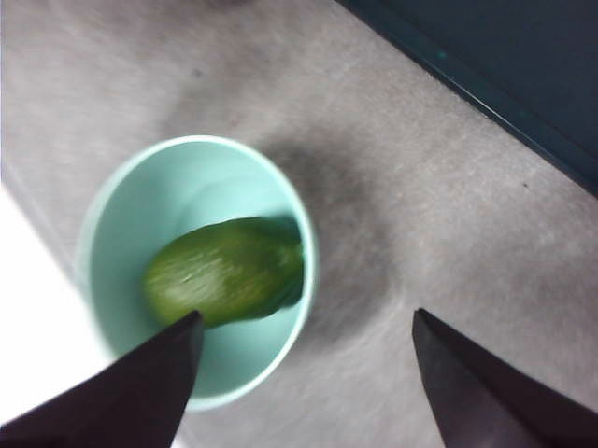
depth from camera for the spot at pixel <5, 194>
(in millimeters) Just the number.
308
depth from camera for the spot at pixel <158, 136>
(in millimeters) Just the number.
267
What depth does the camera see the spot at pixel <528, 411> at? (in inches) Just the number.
2.8
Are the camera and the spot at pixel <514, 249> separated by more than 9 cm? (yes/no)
Yes
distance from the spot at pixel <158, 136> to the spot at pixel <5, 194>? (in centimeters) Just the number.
13.7
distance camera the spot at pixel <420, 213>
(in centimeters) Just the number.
21.2
